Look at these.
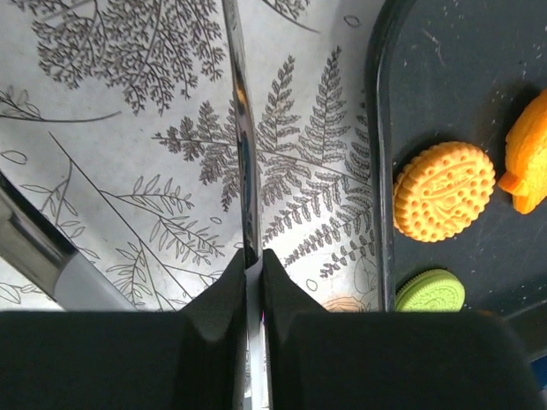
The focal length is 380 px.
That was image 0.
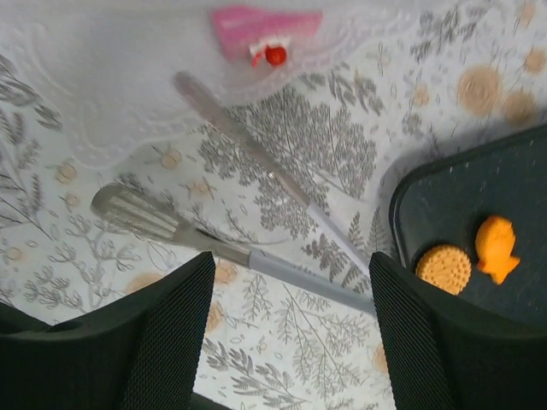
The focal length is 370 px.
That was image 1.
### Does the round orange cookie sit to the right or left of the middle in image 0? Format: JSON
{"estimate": "right"}

